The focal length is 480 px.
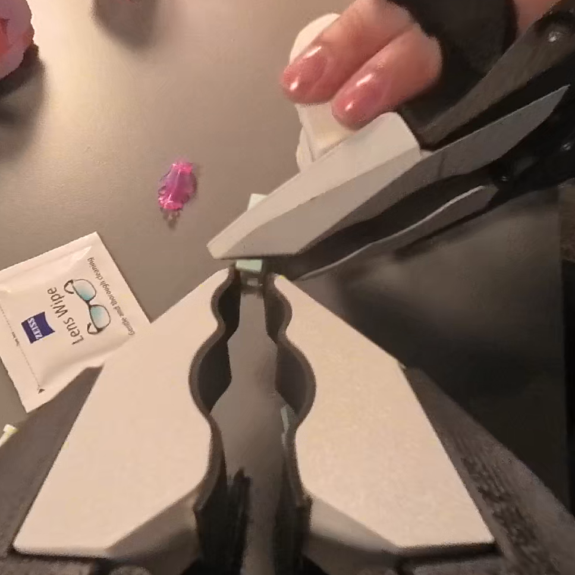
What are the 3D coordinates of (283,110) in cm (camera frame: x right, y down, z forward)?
(-0.3, -8.4, 24.1)

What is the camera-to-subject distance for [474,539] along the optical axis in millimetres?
64

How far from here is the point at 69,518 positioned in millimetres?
63

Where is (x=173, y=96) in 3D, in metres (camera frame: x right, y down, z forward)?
(-0.054, -0.088, 0.230)

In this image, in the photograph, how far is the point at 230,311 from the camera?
0.122 metres

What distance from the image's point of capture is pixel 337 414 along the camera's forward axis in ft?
0.276

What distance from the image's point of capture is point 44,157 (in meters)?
0.199

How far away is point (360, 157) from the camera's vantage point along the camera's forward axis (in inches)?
5.15

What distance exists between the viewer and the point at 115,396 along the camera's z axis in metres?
0.085

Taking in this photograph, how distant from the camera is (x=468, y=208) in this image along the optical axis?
184 millimetres

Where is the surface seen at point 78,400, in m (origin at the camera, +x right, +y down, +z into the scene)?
(-0.038, 0.021, 0.084)

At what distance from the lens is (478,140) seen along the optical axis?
0.134 metres

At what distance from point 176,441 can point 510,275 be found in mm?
193

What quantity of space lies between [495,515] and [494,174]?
0.132 m
